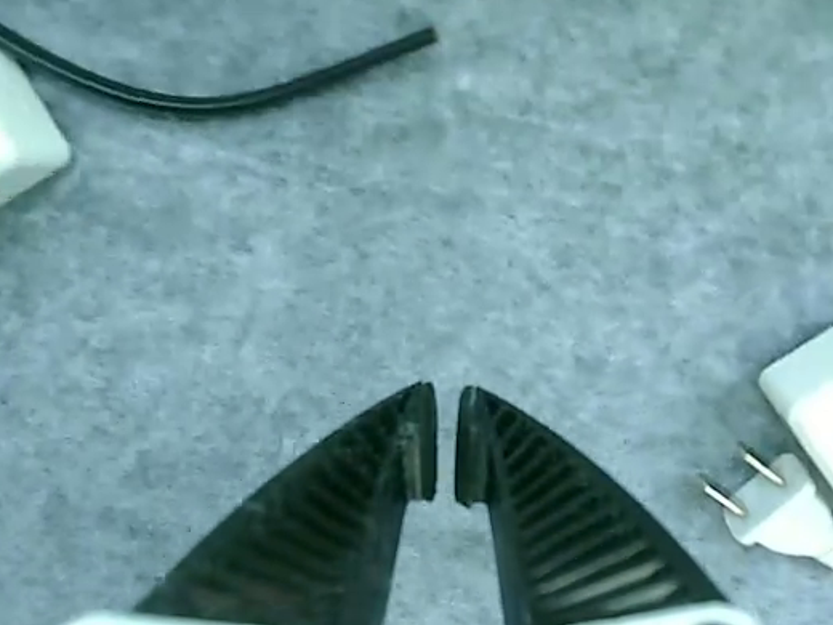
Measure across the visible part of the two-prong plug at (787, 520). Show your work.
Physical size ≈ 1.9 cm
Opposite edges: (757, 544), (821, 495)
Size in pixels = sqrt((821 - 757)^2 + (544 - 495)^2) = 81 px
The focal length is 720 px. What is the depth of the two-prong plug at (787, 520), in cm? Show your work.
Depth = focal length * physical size / size in pixels = 720 * 1.9 / 81 = 16.9 cm
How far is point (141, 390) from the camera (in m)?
0.175
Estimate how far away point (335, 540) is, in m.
0.090
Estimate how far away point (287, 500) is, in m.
0.096
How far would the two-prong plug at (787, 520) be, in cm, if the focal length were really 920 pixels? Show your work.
Depth = focal length * physical size / size in pixels = 920 * 1.9 / 81 = 21.6 cm
